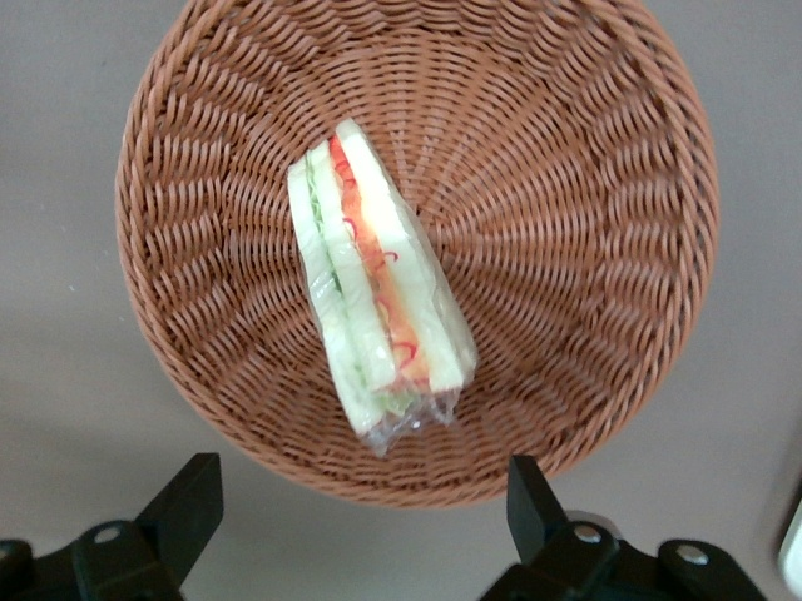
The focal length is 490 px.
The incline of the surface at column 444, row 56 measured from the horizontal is 6 deg.
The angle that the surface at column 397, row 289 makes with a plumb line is 46 deg.
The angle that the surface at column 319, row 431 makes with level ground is 60 deg.
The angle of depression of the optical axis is 75 deg.
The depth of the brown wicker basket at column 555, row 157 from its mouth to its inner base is 46 mm.
